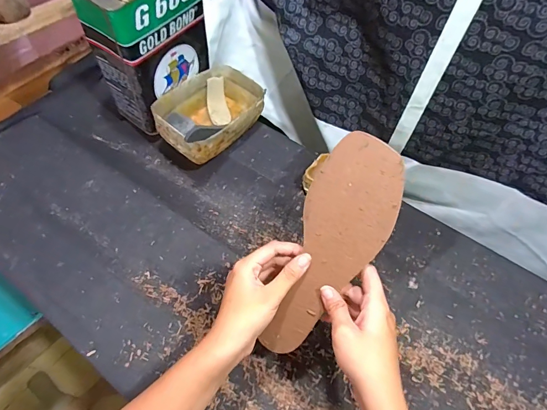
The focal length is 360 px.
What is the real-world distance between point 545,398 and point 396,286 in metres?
0.225

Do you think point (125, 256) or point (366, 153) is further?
point (125, 256)

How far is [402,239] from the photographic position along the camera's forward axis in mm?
564

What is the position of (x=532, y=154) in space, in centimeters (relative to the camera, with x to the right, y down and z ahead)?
(44.0, -8.5, 63.6)

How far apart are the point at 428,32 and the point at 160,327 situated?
1.864ft

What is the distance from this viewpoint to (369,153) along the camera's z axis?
0.350m

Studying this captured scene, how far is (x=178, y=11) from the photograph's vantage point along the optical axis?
0.523 m

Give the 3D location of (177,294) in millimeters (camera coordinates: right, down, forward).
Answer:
(-133, 123, 489)

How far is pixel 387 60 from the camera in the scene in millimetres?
605

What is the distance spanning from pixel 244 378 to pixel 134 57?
1.506 ft

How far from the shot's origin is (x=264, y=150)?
0.639 meters

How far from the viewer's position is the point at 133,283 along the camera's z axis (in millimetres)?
494

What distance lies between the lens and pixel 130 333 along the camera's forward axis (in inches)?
17.85

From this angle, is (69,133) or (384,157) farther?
(69,133)

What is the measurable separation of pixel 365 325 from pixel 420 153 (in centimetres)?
47.6

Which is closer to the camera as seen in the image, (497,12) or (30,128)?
(497,12)

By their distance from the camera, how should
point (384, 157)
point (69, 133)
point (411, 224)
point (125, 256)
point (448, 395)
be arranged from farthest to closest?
point (69, 133) → point (411, 224) → point (125, 256) → point (448, 395) → point (384, 157)

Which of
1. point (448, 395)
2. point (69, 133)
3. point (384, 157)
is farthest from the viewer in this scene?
point (69, 133)

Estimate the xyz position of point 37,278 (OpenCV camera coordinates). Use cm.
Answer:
(-32.6, 10.1, 48.2)

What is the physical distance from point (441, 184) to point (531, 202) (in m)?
0.157

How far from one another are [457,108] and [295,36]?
32.3 cm

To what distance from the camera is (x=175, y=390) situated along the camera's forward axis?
0.318 meters

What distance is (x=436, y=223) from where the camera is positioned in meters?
0.593
